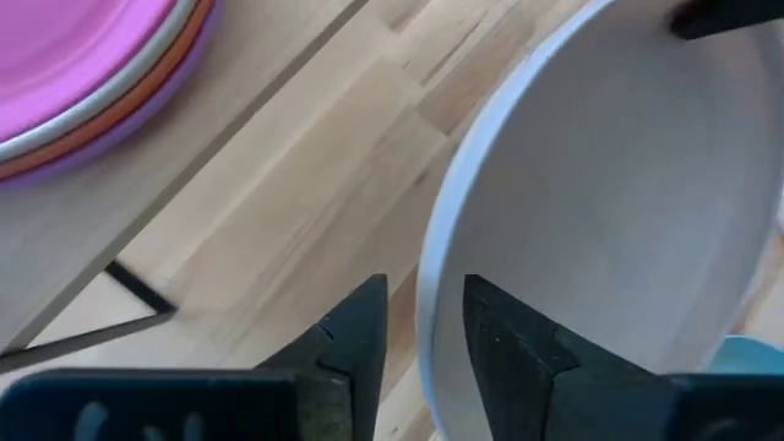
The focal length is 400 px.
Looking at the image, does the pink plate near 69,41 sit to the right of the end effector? No.
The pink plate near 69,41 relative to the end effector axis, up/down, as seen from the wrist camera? Up: 6.8 cm.
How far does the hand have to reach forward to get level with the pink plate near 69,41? Approximately 4.9 cm.
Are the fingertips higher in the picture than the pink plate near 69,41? No.
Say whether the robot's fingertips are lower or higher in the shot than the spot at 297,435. Higher.
